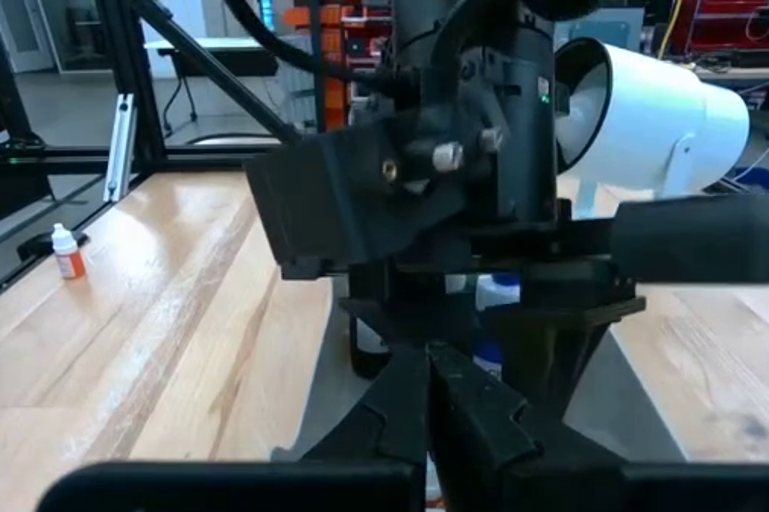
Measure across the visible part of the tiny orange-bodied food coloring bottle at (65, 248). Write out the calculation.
Actual size ≈ 4.7 cm
Edges: (58, 224), (75, 276)
Apparent size = √((75 - 58)² + (276 - 224)²) = 55 px
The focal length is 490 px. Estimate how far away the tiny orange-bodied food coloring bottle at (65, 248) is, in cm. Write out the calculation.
Depth = focal length × actual size / apparent size = 490 × 4.7 / 55 = 41.9 cm
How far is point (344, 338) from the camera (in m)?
0.296
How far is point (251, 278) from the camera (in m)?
0.433
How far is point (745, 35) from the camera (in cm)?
341.4
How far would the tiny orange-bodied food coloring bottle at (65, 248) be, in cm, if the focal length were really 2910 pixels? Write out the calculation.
Depth = focal length × actual size / apparent size = 2910 × 4.7 / 55 = 248.7 cm
